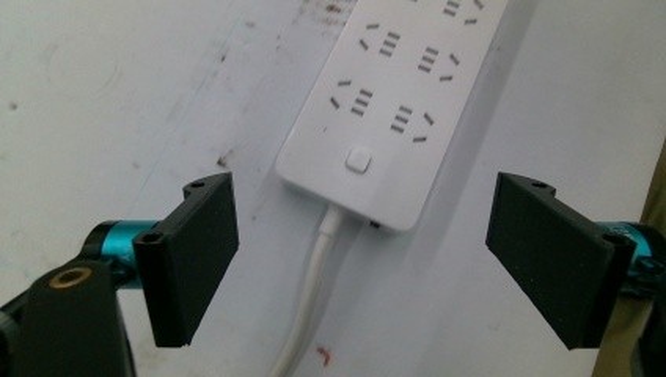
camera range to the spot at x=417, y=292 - 8.2 inches
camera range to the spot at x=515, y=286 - 8.1 inches
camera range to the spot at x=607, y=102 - 9.0 inches
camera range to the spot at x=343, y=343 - 8.0 inches
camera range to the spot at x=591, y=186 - 8.6 inches
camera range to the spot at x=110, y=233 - 3.2 inches
